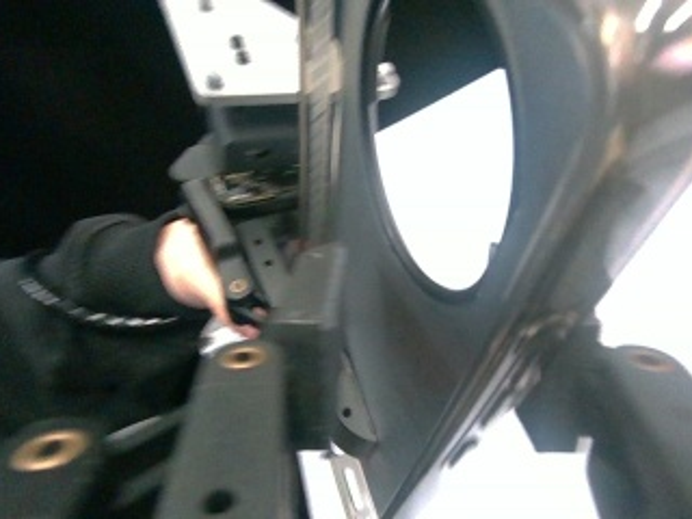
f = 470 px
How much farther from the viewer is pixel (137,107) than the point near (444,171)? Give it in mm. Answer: 519mm
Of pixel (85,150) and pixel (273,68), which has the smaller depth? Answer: pixel (273,68)
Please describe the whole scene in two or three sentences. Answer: A blurry close-up shows dark gripper parts with brass-coloured fittings along the bottom, in front of a large, dark, glossy object with an oval opening that shows a bright white area. On the left, a person in dark clothing reaches a hand in among more dark mechanical parts, with a white plate above. The background is black at the upper left and bright white at the lower right.
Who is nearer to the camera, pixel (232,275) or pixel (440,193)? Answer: pixel (232,275)
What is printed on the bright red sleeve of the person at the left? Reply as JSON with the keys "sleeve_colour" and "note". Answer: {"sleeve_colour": "black", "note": "The sleeve is not red; it is black or very dark, and no print can be made out on it."}
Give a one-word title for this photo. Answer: Robotics
